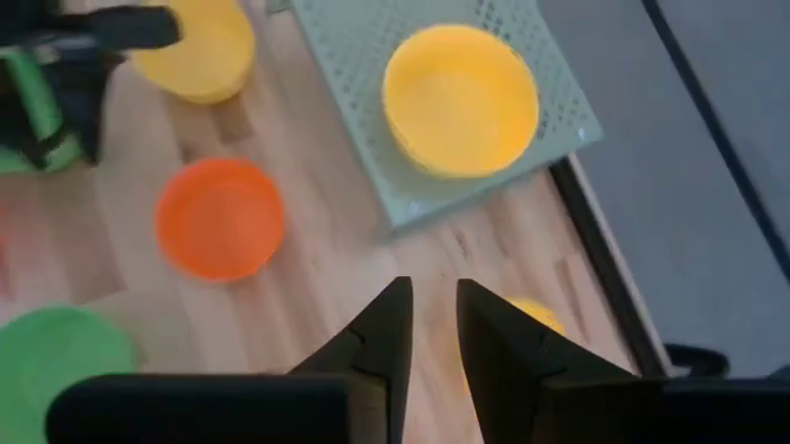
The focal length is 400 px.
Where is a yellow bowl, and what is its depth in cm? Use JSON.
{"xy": [462, 106], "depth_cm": 32.8}
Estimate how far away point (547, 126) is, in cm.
36.0
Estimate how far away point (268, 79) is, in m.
0.47
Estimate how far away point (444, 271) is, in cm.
45.9
